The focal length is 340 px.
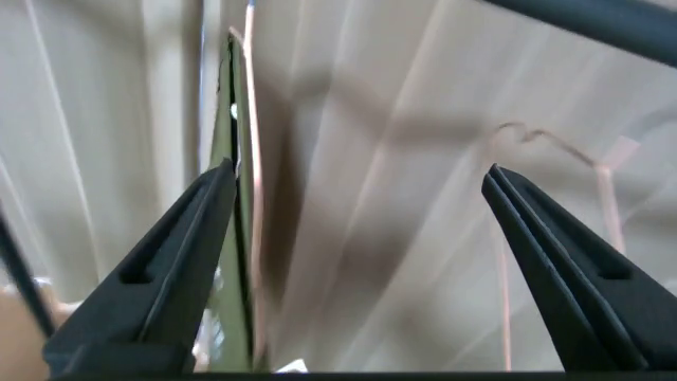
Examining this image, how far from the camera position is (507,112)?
0.475 metres

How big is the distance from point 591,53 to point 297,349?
3.337 feet

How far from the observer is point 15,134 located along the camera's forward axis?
0.566m

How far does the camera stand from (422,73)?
445 mm

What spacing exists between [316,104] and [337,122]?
0.042 m

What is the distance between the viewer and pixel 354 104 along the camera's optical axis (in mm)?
492

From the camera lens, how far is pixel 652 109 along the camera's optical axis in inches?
17.63

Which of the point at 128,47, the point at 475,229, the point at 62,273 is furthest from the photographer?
the point at 62,273

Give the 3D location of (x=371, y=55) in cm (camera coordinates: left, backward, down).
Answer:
(-4.8, -44.1, -17.6)

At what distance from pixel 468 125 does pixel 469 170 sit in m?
0.084

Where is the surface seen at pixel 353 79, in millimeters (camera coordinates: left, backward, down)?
(-26, -468, -152)

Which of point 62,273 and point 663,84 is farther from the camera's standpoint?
point 62,273

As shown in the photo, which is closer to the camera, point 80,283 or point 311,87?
point 311,87

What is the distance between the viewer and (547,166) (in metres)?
0.521

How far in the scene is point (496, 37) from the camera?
411 millimetres

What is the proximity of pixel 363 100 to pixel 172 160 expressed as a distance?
32.0 cm

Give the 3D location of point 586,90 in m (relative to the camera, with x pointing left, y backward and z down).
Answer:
(-0.330, -0.442, -0.132)

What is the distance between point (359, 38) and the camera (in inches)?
17.00

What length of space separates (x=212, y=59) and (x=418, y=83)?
275 mm

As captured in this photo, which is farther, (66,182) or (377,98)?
(66,182)

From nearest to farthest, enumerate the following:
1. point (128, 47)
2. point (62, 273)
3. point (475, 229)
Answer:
point (128, 47) < point (475, 229) < point (62, 273)

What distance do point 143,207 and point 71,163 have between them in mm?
174

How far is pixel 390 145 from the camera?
0.528 meters
